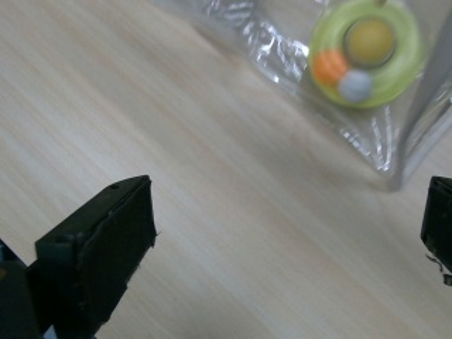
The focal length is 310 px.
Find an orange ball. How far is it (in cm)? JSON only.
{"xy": [329, 67], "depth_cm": 22.9}
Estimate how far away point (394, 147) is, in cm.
26.5
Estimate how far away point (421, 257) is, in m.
0.258
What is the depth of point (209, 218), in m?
0.268
